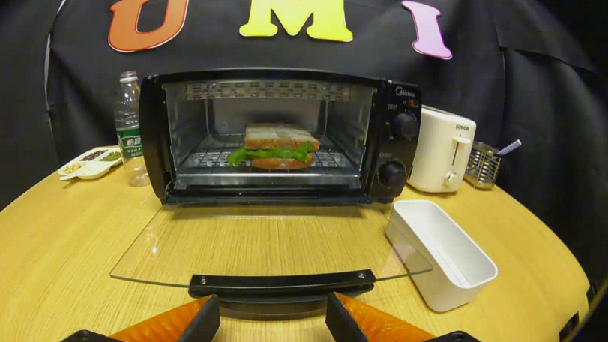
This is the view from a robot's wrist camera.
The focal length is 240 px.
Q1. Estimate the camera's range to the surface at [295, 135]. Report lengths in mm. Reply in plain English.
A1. From the lens, the surface at [295, 135] is about 322 millimeters away.

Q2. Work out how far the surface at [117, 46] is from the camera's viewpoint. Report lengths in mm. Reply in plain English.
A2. In camera coordinates, the surface at [117, 46] has a depth of 465 millimeters.

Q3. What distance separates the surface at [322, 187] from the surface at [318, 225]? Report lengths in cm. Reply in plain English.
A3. The real-world distance between the surface at [322, 187] and the surface at [318, 225] is approximately 5.5 centimeters.

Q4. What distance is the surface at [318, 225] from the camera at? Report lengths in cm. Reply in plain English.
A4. In this image, the depth of the surface at [318, 225] is roughly 27.8 centimeters.

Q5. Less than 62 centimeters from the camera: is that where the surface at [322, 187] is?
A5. Yes

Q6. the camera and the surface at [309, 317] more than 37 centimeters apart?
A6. No

